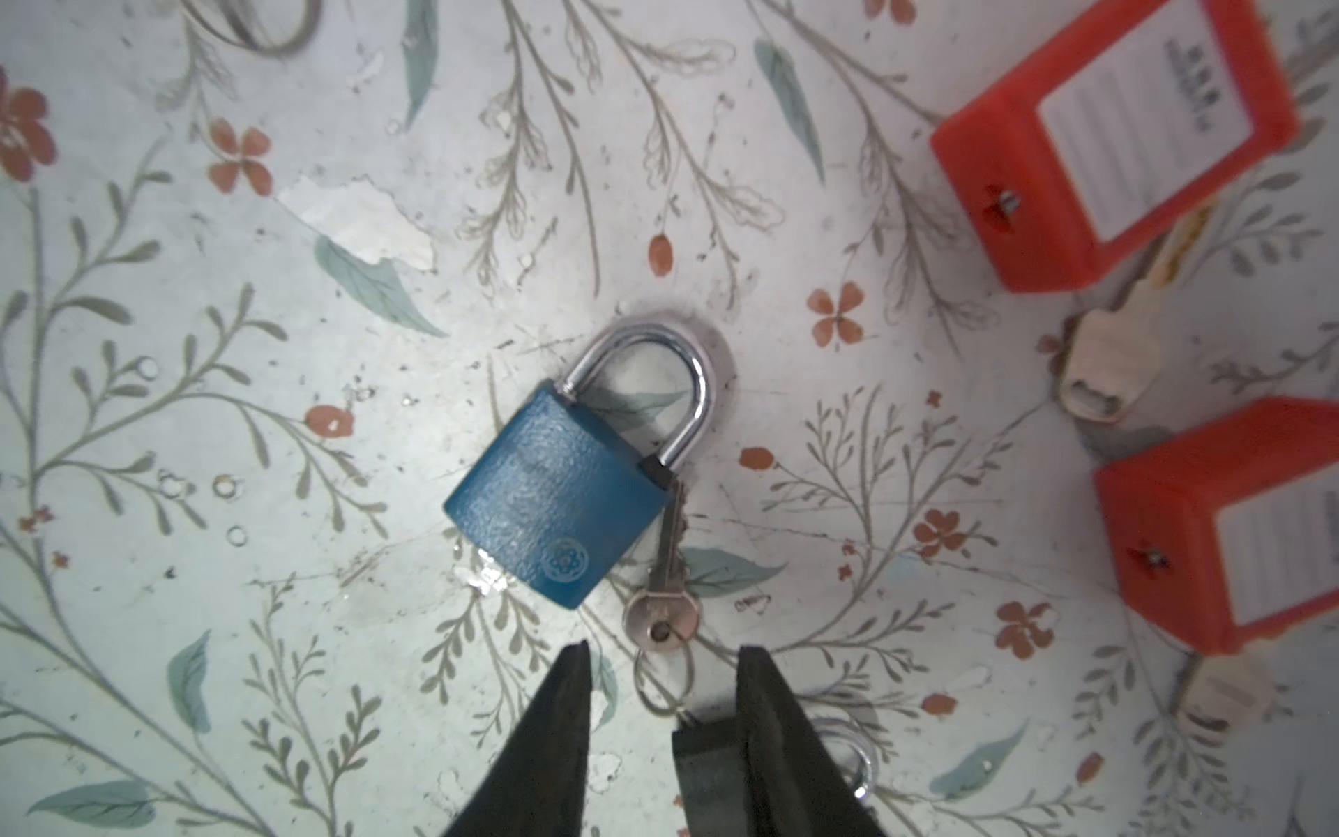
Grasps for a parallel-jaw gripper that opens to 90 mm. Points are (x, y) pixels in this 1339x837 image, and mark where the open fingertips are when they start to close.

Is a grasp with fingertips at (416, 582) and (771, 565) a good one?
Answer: No

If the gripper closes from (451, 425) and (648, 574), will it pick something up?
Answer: Yes

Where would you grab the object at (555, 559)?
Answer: [[499, 351], [697, 529]]

